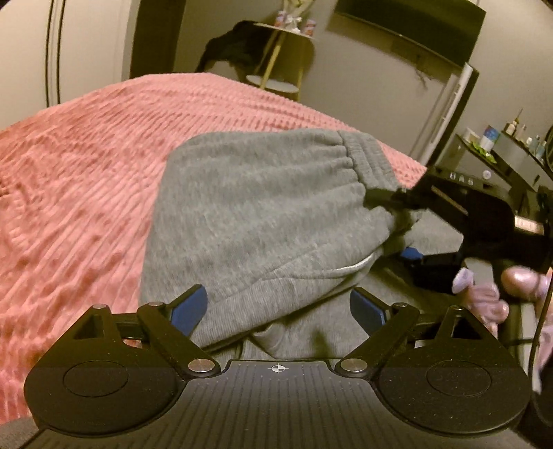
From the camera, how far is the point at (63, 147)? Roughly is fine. It's 28 cm away.
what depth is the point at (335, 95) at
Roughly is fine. I'd say 182 cm.
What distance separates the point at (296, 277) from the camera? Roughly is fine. Roughly 18 cm from the viewpoint.
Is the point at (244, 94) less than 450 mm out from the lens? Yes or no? No
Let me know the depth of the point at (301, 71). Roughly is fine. The point at (301, 71) sits about 174 cm away.
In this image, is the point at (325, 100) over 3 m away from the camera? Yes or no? No
